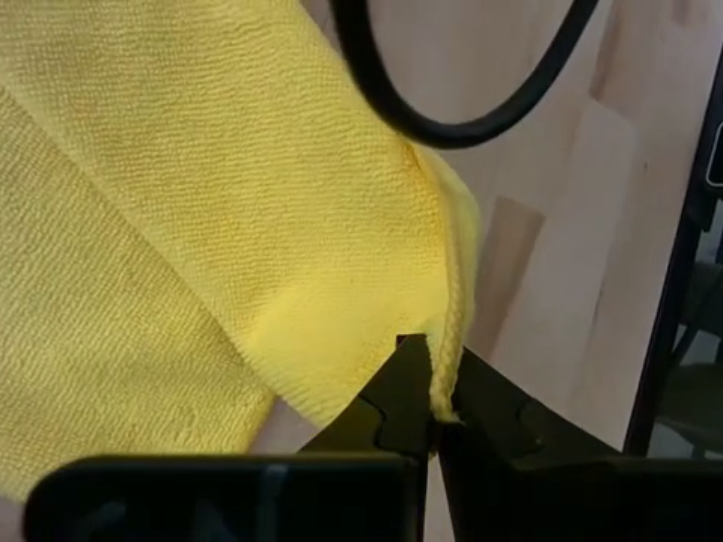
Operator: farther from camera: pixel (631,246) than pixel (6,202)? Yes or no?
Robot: yes
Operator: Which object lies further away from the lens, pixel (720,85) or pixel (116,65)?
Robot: pixel (720,85)
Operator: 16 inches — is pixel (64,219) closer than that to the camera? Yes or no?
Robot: yes
